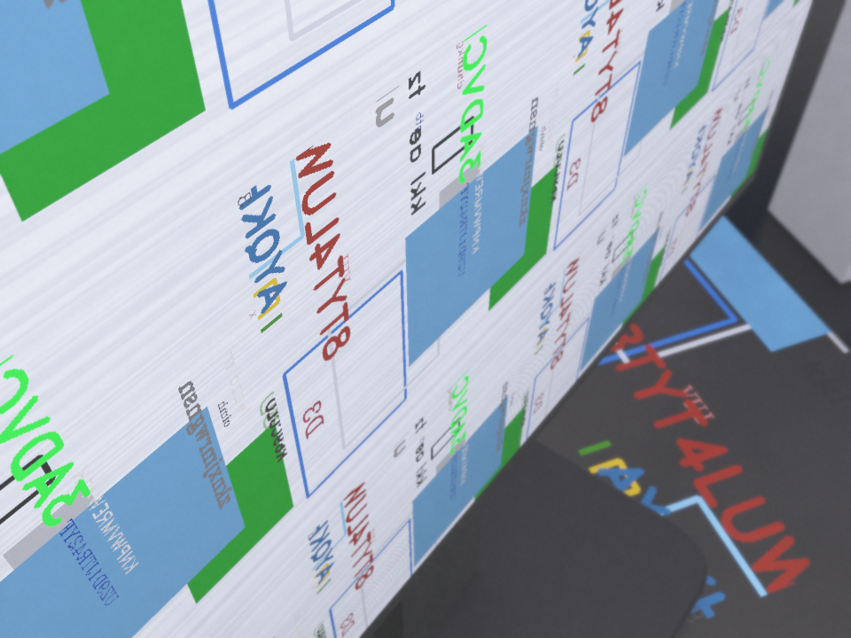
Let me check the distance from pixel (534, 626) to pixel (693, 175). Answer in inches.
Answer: 8.4 inches
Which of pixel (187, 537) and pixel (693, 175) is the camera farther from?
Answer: pixel (693, 175)
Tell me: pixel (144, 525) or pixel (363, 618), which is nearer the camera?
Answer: pixel (144, 525)
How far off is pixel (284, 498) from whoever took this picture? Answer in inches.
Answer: 7.9 inches
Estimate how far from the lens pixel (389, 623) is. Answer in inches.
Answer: 14.7 inches
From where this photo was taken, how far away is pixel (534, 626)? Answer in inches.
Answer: 15.8 inches
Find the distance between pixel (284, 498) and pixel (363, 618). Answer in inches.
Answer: 4.0 inches
